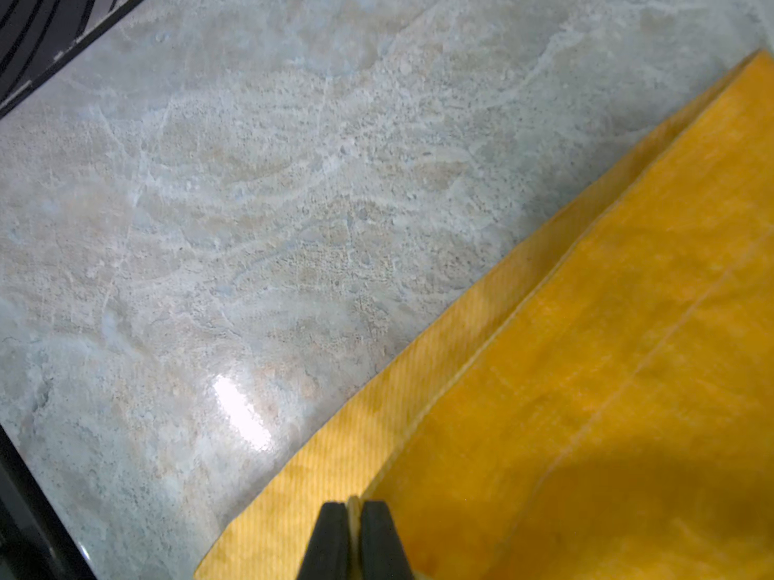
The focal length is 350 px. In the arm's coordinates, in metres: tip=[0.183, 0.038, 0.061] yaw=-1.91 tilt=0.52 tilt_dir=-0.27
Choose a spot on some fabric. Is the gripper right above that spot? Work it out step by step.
Fabric: pixel (606, 443)
Going straight down, the gripper lands at: (360, 451)
Gap right in the image ≈ 0.094 m
Gap up in the image ≈ 0.006 m
Image right, in the arm's axes = (cos(yaw), sin(yaw)) = (cos(-1.91), sin(-1.91)) = (-0.333, -0.943)
Image up, in the arm's axes = (-sin(yaw), cos(yaw)) = (0.943, -0.333)
Move = gap right * image right + gap up * image up = 0.094 * (-0.333, -0.943) + 0.006 * (0.943, -0.333) = (-0.026, -0.091) m
New position = tip + move = (0.183, 0.038) + (-0.026, -0.091) = (0.157, -0.053) m
Length of the move = sqrt((-0.026)^2 + (-0.091)^2) = 0.095 m
Lined up (within 0.02 m)? 0.095 >= 0.02, so no
